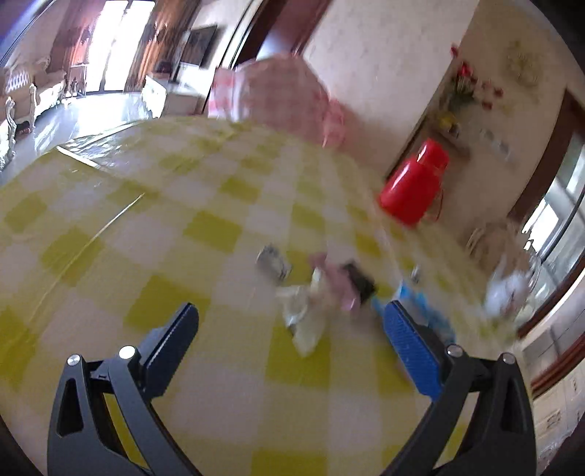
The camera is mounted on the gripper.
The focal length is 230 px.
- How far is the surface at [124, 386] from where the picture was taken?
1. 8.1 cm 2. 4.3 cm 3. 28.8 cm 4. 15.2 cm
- 2. 4.3 cm
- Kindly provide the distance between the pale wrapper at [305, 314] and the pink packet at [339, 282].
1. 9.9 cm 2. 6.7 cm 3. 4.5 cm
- 2. 6.7 cm
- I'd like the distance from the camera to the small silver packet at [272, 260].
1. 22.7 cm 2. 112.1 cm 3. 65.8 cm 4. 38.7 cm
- 1. 22.7 cm
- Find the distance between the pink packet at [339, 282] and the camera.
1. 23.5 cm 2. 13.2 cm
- 1. 23.5 cm
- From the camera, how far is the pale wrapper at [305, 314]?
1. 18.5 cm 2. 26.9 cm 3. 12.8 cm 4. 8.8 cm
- 1. 18.5 cm
